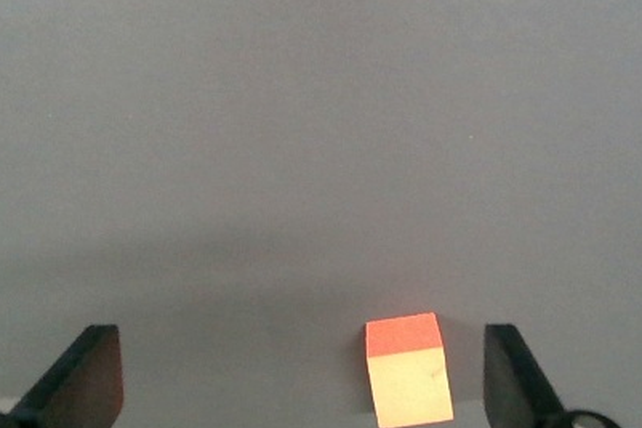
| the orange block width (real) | 5.9cm |
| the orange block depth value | 49.5cm |
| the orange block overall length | 8.3cm |
